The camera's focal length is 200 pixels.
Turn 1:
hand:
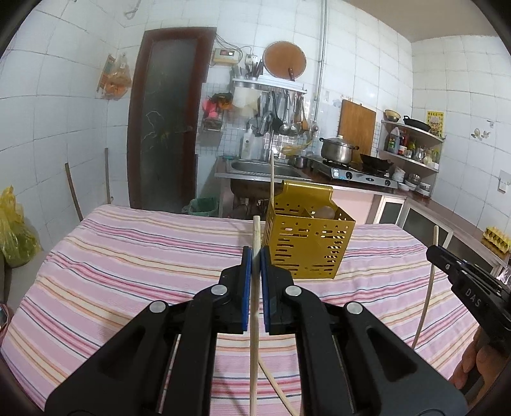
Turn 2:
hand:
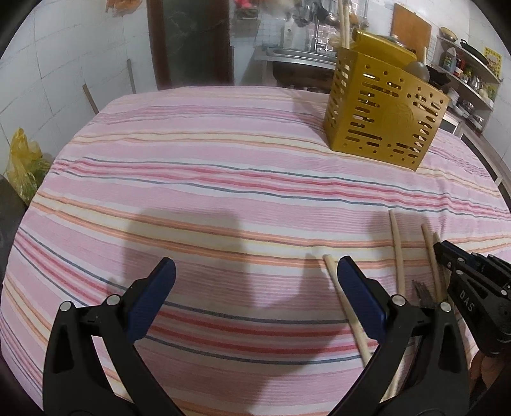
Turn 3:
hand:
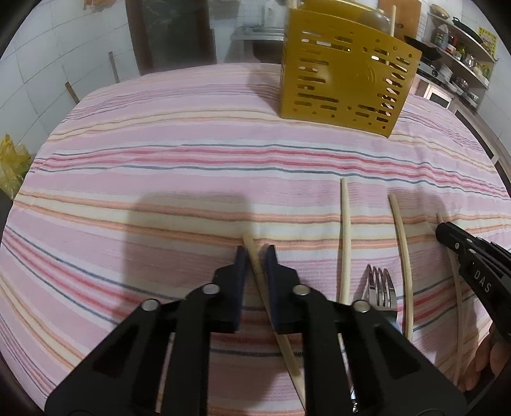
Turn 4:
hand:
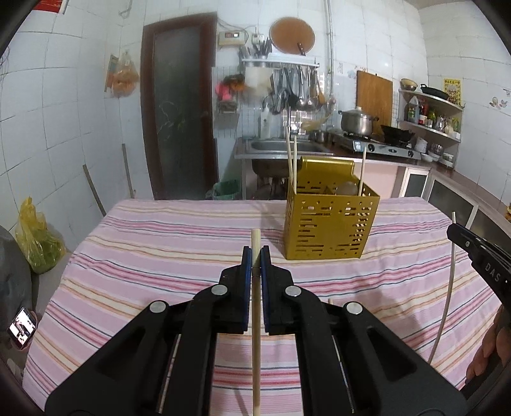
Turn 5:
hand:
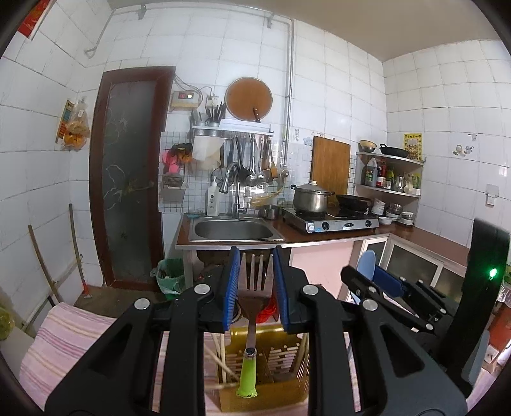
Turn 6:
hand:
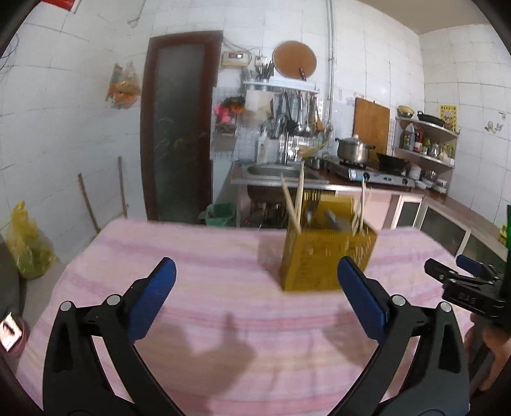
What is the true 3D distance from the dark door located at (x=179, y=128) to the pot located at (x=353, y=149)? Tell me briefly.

My estimate is 134.2 centimeters.

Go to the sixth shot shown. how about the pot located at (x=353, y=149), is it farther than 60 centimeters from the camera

Yes.

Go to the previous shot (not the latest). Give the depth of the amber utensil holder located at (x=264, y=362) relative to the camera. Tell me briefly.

That's 25.1 centimeters.

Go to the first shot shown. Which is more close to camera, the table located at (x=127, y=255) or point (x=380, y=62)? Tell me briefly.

Closer: the table located at (x=127, y=255)

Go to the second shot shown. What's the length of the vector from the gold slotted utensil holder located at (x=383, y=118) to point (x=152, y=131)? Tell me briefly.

30.5 centimeters or so.

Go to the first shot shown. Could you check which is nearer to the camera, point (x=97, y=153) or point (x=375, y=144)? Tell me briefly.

Point (x=97, y=153) is closer to the camera.

